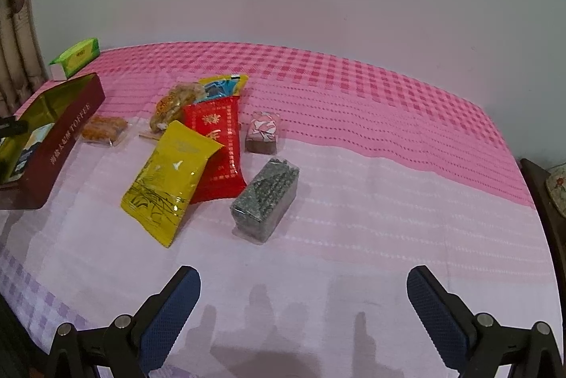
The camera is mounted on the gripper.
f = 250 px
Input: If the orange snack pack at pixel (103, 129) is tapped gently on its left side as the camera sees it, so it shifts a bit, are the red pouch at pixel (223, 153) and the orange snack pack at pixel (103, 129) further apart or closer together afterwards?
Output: closer together
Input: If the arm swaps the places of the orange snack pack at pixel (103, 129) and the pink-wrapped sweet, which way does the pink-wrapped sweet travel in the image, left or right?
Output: left
